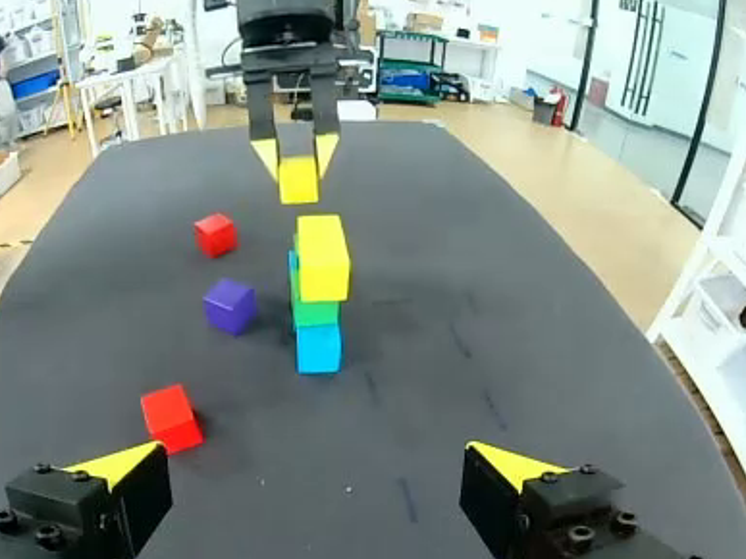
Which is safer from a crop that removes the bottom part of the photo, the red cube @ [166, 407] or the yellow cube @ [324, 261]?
the yellow cube
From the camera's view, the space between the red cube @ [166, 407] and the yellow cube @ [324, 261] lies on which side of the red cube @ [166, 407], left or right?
right
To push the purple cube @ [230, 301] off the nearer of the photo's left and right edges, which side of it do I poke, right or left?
right
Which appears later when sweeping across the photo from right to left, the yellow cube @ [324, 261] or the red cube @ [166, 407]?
the red cube
